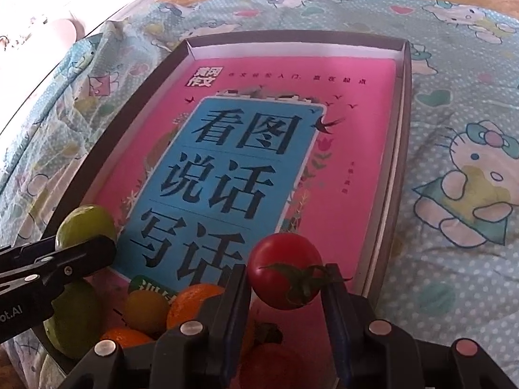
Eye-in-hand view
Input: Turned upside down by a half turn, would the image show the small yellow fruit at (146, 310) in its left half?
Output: No.
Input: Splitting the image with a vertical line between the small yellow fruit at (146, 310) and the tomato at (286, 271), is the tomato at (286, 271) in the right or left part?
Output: Right.
